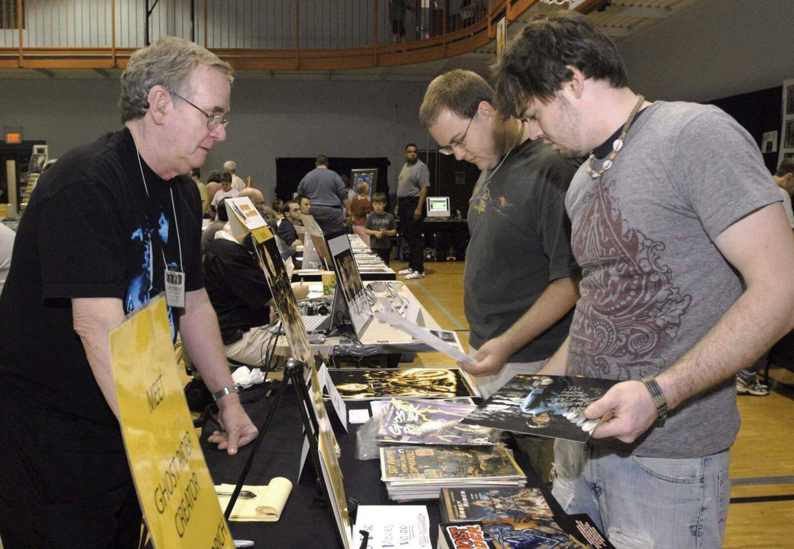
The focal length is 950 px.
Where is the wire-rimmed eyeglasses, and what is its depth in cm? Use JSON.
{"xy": [209, 116], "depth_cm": 194.0}
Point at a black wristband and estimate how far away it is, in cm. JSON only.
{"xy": [657, 399], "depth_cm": 167.0}
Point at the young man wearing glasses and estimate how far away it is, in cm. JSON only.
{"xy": [507, 232], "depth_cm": 248.1}
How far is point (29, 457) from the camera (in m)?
1.846
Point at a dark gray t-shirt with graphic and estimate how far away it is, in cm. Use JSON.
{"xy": [663, 261], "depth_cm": 173.9}
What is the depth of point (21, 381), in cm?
185.2
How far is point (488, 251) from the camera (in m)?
2.536
